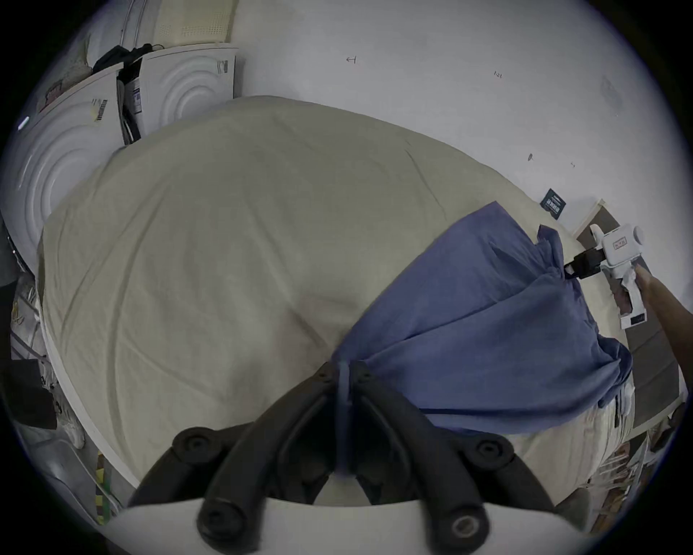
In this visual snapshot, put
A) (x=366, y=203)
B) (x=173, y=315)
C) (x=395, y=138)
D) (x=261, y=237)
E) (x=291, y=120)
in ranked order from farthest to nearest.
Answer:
(x=395, y=138), (x=291, y=120), (x=366, y=203), (x=261, y=237), (x=173, y=315)

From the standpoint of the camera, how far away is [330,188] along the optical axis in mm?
228

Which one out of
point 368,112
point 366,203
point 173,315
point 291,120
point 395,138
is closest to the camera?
point 173,315

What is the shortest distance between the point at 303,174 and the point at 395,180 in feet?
0.447

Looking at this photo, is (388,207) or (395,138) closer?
(388,207)

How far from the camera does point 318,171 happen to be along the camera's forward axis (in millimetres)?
249

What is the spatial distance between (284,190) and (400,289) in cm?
16.3

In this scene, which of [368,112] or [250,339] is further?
[368,112]

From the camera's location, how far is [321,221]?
0.625 ft

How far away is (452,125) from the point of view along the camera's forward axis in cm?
68.9

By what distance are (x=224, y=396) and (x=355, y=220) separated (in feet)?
0.613

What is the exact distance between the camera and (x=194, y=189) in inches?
7.39

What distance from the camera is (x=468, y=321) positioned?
173mm

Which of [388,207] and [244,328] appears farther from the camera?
[388,207]

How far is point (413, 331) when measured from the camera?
151mm

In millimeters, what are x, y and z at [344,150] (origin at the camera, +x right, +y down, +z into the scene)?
(-5, -227, 318)

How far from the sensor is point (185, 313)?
0.116 m

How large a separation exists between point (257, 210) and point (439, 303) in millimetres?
195

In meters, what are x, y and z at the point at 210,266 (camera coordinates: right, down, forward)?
(-0.109, -0.009, 0.139)

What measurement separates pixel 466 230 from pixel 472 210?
8.2 cm

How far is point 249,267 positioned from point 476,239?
0.912 ft

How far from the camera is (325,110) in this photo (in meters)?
0.617

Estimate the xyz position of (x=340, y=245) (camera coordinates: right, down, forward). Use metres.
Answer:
(-0.005, -0.029, 0.178)
